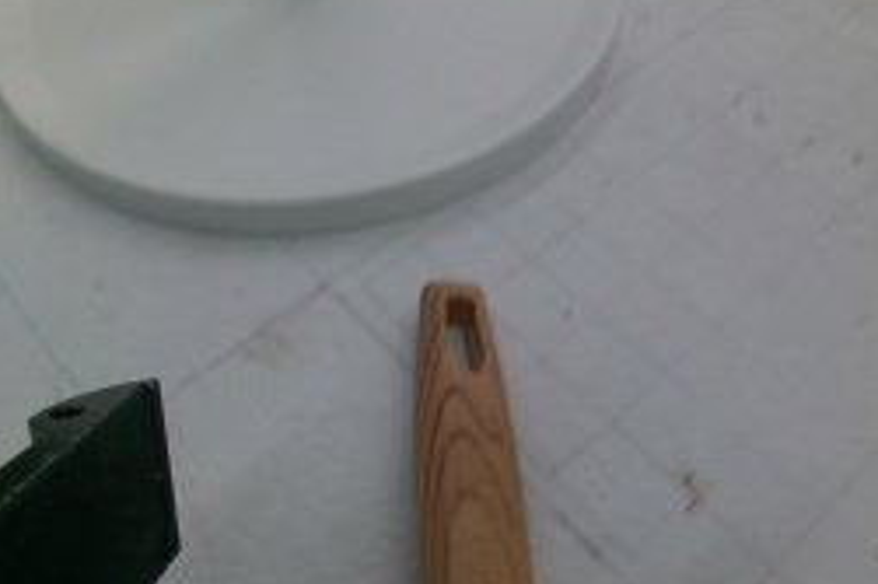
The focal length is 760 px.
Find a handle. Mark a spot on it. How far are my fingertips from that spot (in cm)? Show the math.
Where the fingertips would meet: pixel (523, 421), depth ≈ 11.4 cm
Handle: pixel (477, 547), depth ≈ 14.7 cm
Forward = object depth - fingertip depth = 14.7 - 11.4 = 3.3 cm
Right of the fingertips ≈ -0.6 cm
Down from the fingertips ≈ 2.7 cm
Straight-line distance = sqrt(forward^2 + right^2 + down^2) = sqrt(3.3^2 + (-0.6)^2 + 2.7^2) = 4.3 cm
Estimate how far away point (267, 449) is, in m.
0.18
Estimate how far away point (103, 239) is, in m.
0.21
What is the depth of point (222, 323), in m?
0.20
